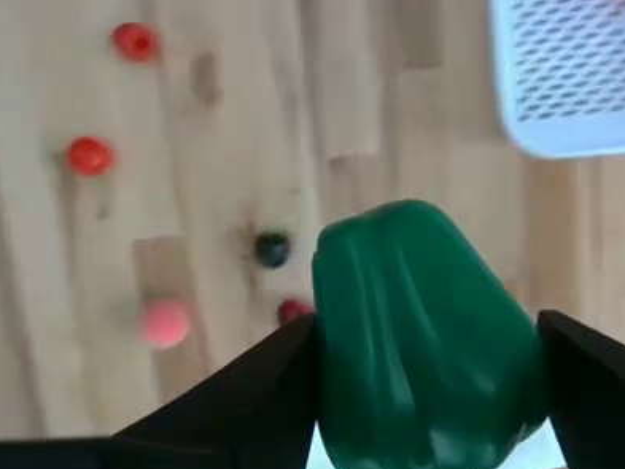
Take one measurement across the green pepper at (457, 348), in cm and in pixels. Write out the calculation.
Real size ≈ 4.1 cm
Edge pixels: (321, 353), (543, 345)
Size in the image = √((543 − 321)² + (353 − 345)²) = 222 px
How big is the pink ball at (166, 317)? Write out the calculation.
Real size ≈ 3.0 cm
Edge pixels: (166, 301), (166, 347)
Size in the image = 347 − 301 = 46 px
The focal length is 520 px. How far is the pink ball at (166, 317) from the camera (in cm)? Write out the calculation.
Depth = focal length × real size ÷ size in the image = 520 × 3.0 ÷ 46 = 33.9 cm
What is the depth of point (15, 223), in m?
0.354
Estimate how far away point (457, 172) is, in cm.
33.1
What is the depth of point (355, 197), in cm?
33.7
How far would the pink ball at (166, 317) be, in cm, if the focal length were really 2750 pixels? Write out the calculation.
Depth = focal length × real size ÷ size in the image = 2750 × 3.0 ÷ 46 = 179.3 cm
